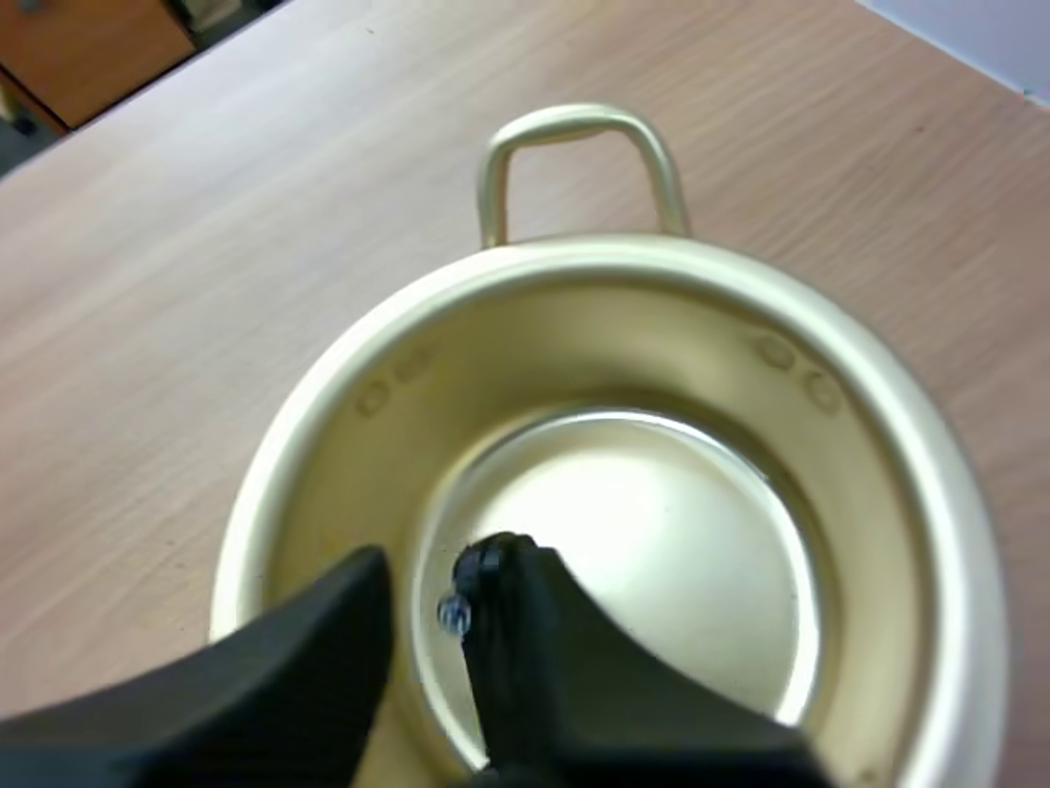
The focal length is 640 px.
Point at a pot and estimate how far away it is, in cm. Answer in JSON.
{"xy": [647, 403], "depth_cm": 19.5}
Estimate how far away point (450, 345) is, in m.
0.176
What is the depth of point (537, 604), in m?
0.087
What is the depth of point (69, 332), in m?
0.318
